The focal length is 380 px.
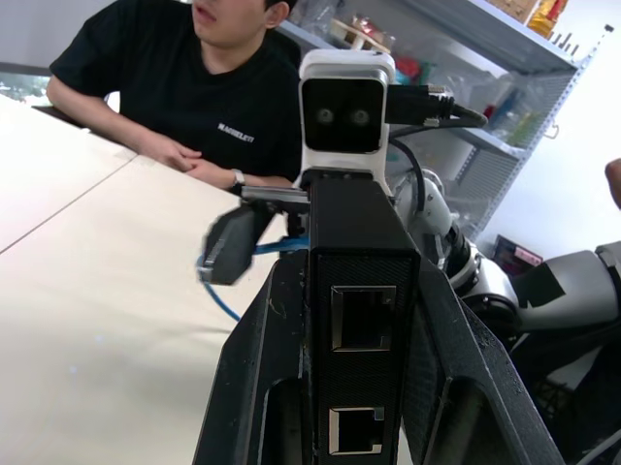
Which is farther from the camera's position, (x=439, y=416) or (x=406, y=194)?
(x=406, y=194)

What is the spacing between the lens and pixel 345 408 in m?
0.079

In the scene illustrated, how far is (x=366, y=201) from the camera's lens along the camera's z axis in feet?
0.325

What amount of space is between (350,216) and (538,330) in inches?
12.74

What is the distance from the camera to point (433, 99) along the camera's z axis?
0.184 m

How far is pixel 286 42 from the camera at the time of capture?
93.0cm

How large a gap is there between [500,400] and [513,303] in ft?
1.025

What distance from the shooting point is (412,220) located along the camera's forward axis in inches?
11.21

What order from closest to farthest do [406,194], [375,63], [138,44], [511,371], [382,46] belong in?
1. [511,371]
2. [375,63]
3. [406,194]
4. [138,44]
5. [382,46]

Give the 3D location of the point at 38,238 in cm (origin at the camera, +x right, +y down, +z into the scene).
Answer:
(-25.3, 0.5, 35.3)

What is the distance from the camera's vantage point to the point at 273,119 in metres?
0.863

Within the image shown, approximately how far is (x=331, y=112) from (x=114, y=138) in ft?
2.512

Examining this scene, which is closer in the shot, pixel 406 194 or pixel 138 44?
pixel 406 194

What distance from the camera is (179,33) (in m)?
0.824

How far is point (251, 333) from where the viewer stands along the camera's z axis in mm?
71

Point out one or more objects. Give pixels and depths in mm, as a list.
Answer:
- black T-shirt [194,87]: 836 mm

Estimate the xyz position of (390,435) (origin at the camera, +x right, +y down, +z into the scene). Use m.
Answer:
(0.017, 0.044, 0.082)

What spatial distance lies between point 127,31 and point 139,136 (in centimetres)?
23.1
